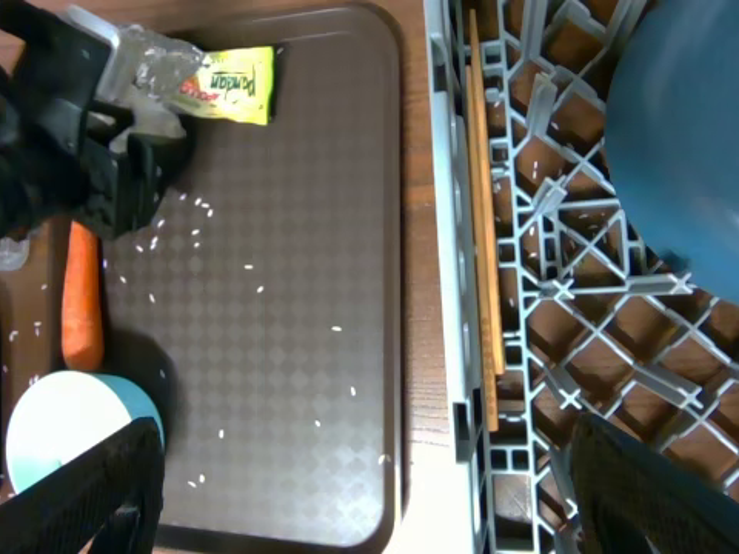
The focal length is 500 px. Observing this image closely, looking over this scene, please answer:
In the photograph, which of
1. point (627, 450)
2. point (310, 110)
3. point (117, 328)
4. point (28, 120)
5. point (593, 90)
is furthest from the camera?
point (117, 328)

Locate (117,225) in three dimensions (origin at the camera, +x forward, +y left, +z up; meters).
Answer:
(0.328, 0.165, 0.034)

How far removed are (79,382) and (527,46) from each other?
0.39m

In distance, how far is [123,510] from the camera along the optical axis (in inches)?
3.35

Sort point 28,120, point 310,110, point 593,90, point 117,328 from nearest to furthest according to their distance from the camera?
point 28,120 < point 593,90 < point 310,110 < point 117,328

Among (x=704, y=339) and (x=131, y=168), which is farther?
(x=131, y=168)

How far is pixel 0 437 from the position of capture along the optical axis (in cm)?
43.9

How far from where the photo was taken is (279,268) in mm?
380

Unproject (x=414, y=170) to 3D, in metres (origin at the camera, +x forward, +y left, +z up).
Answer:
(0.359, -0.033, 0.077)

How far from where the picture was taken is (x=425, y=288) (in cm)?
35.4

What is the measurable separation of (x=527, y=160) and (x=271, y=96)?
199 millimetres

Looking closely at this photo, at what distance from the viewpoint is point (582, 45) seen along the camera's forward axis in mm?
330

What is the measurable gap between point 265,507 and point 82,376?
16.7 cm

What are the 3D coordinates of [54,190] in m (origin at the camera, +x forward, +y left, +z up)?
(0.293, 0.186, 0.051)

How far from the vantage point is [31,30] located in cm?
27.4

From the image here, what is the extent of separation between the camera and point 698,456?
303 mm

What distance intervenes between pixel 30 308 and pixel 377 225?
12.73 inches

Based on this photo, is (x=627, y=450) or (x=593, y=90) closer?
(x=627, y=450)

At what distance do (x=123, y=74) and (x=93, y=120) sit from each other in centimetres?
3.7

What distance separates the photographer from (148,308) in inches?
16.05

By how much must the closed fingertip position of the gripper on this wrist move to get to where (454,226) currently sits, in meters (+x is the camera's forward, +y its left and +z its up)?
(0.159, -0.043, 0.060)

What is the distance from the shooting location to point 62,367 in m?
0.43

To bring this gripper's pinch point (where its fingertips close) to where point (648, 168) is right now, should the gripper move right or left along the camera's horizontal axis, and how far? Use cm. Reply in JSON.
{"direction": "right", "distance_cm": 13.5}

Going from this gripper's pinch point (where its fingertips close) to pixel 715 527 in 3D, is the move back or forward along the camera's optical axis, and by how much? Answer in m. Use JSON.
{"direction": "back", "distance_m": 0.031}

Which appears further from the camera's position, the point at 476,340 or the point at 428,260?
the point at 428,260

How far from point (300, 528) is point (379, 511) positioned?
0.205ft

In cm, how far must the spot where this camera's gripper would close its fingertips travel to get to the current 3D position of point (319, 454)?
29.1
